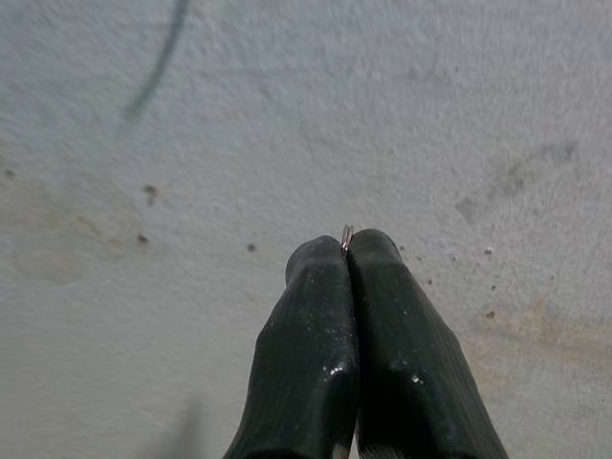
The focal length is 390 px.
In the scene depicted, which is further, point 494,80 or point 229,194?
point 229,194

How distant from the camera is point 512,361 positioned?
0.190 metres

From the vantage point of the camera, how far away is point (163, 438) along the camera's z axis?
0.223m

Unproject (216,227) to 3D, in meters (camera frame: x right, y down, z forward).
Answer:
(-0.040, 0.001, 0.173)

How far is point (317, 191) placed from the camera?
0.162 metres

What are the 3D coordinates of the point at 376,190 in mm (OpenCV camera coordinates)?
(29, -14, 160)

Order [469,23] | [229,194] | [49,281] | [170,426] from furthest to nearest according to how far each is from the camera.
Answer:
1. [170,426]
2. [49,281]
3. [229,194]
4. [469,23]

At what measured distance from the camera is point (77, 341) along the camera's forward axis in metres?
0.202

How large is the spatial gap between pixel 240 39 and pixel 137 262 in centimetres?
11.0

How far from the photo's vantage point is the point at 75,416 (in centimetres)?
22.2

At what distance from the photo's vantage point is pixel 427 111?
5.76 inches

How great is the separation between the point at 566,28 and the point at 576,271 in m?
0.098

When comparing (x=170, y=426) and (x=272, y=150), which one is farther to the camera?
(x=170, y=426)

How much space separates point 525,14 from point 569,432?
0.669ft

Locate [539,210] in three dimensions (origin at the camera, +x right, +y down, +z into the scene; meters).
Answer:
(0.096, -0.006, 0.158)

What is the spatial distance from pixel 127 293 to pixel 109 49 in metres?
0.110

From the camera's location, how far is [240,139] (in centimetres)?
15.7

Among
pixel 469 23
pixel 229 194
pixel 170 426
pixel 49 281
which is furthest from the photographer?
pixel 170 426

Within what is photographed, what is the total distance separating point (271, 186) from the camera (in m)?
0.163

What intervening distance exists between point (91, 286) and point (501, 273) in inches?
7.60

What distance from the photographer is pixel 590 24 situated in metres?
0.131

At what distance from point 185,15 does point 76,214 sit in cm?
10.0

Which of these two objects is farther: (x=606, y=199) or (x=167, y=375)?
(x=167, y=375)
